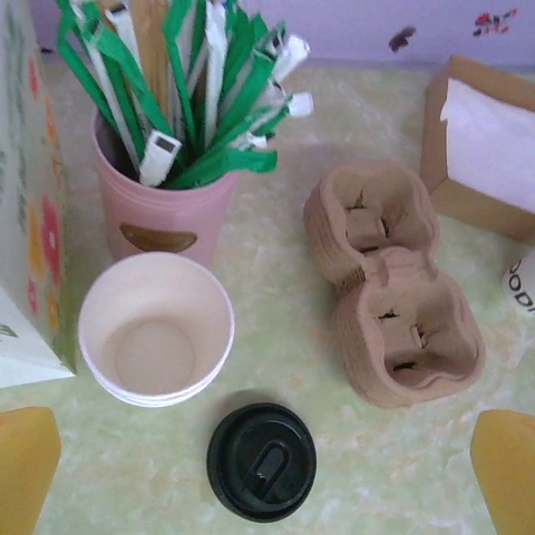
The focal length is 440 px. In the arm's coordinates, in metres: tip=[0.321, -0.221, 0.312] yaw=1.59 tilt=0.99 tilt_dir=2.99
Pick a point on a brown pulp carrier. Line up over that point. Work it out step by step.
Brown pulp carrier: at (394, 301)
Where the gripper would land: (174, 460)
Offset right in the image ≈ 0.169 m
Offset up in the image ≈ 0.127 m
Image right, in the arm's axes = (cos(yaw), sin(yaw)) = (cos(1.59), sin(1.59)) = (-0.019, 1.000)
Image up, in the arm's axes = (-sin(yaw), cos(yaw)) = (-1.000, -0.019)
Move = offset right × image right + offset up × image up = 0.169 × (-0.019, 1.000) + 0.127 × (-1.000, -0.019) = (-0.130, 0.167) m
Target = tip + move = (0.321, -0.221) + (-0.130, 0.167) = (0.191, -0.054) m
Distance to move = √((-0.130)² + 0.167²) = 0.212 m
Already lined up (within 0.02 m)? 0.212 ≥ 0.02, so no
